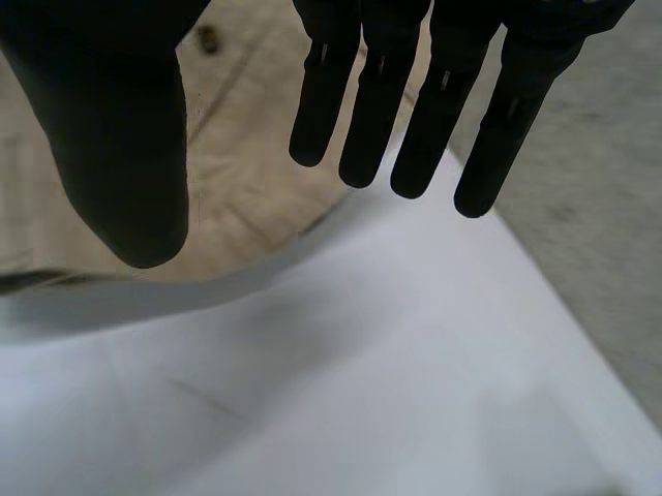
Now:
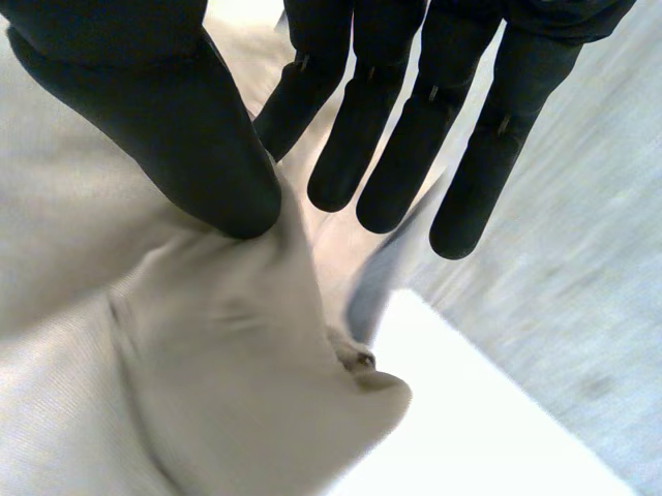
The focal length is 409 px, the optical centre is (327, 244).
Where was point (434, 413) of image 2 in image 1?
[419, 209]
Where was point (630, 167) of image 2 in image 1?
out of view
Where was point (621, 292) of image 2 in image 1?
[614, 132]
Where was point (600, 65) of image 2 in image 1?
out of view
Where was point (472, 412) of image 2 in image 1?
[451, 216]
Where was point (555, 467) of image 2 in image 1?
[507, 266]
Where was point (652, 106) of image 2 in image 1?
out of view
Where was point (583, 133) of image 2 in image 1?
out of view
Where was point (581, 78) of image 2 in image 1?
out of view
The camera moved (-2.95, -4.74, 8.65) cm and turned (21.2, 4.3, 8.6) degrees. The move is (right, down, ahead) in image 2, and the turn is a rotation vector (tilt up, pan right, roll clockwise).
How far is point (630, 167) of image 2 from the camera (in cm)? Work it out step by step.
Same point in image 1: out of view, so can't triangulate
Depth by eye: about 45.1 cm
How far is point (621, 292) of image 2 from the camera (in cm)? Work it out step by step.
Same point in image 1: (614, 132)
Lens distortion: small
Corrected for the turn = (614, 132) rotated by (-21.2, -4.3, -8.6) degrees = (552, 252)
Shift in x = 552 - 621 = -69 px
Pixels from centre = 552 - 327 = 225 px
Depth = (focal length * move right - pixels from centre * move ahead) / shift = (409 * (-2.95) - 225 * 8.65) / (-69) = (-1206.55 - 1946.25) / (-69) = -3152.8 / (-69) = 45.7 cm
